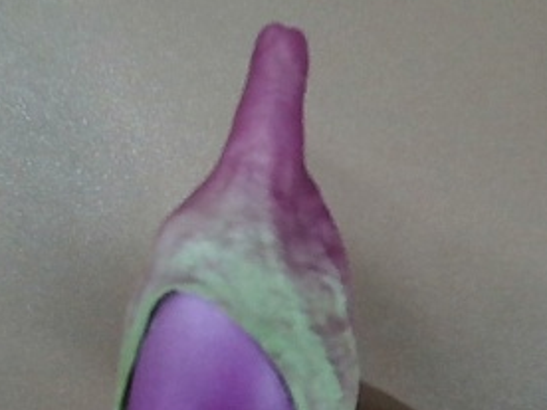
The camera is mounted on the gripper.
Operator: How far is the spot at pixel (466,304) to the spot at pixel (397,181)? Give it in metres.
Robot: 0.037
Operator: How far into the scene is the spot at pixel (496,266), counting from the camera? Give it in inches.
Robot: 8.0
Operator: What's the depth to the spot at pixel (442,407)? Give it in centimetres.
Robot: 20.0
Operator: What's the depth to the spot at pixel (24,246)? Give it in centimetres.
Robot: 19.9
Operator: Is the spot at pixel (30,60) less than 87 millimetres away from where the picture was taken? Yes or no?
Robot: no
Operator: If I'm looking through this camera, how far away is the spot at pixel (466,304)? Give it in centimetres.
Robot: 20.2
